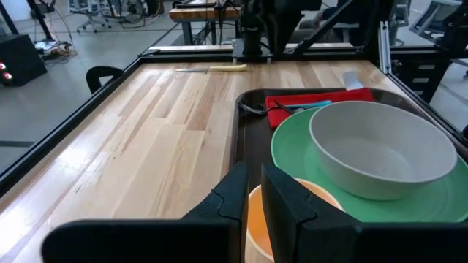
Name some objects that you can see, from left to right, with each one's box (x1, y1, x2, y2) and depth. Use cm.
black speaker: [0, 34, 47, 86], 283.0 cm
knife with wooden handle: [176, 64, 247, 72], 70.7 cm
black tray: [230, 88, 468, 191], 45.1 cm
red cloth: [265, 88, 374, 129], 48.4 cm
green plate: [271, 109, 468, 222], 29.7 cm
white bowl: [309, 102, 457, 200], 37.8 cm

